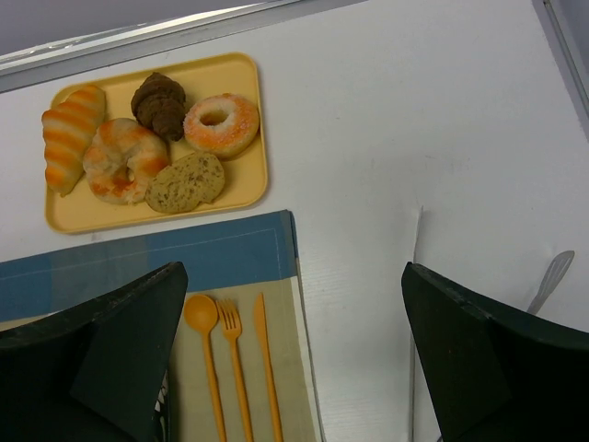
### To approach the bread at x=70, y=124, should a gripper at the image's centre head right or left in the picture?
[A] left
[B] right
A

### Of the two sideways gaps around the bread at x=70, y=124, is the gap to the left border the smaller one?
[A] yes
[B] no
A

